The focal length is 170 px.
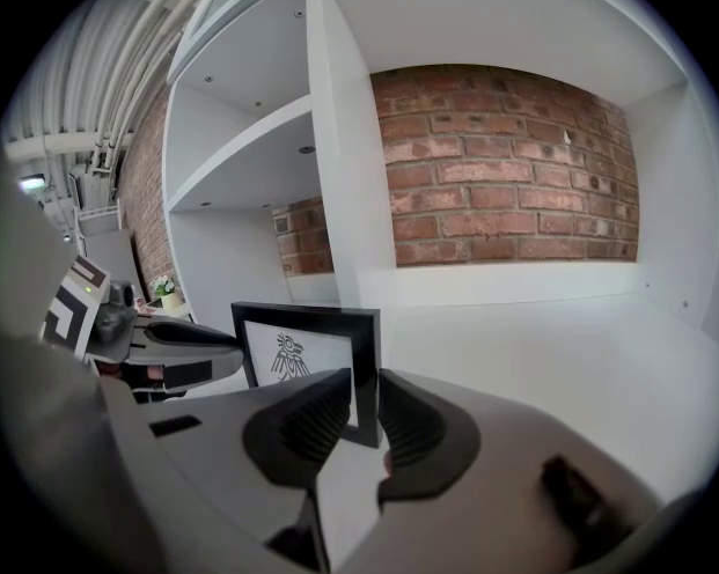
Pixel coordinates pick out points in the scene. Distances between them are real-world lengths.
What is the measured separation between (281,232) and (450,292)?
1.537 feet

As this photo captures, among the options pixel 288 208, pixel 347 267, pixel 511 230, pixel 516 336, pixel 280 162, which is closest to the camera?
pixel 347 267

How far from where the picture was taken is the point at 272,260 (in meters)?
0.376

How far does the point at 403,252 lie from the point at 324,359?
33.4 centimetres

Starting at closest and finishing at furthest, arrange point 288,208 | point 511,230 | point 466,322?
1. point 466,322
2. point 511,230
3. point 288,208

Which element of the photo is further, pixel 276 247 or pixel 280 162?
pixel 276 247

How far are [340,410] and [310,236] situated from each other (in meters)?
0.435

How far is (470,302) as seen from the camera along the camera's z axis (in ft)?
1.014

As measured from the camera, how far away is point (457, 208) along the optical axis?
33.3 cm

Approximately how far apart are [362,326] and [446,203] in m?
0.362

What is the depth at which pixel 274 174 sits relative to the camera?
17.1 centimetres

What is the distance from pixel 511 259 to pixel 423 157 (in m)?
0.311

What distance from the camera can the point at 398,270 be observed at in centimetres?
33.4

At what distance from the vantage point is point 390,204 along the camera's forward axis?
371 millimetres

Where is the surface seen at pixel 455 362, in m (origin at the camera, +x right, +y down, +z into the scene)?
(0.114, 0.091, 0.183)

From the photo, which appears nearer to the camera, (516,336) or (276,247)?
(516,336)

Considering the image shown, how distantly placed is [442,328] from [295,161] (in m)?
0.296

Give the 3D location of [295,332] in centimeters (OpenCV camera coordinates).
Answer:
(-5.0, 3.6, 13.0)

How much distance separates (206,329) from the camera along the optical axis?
15.3cm

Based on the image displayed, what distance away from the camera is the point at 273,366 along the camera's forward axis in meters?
0.145

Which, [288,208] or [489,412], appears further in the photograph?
[288,208]

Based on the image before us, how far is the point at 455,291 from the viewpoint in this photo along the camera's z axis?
31.3 cm

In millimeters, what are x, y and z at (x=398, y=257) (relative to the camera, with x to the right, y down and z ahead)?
(94, -71, 407)
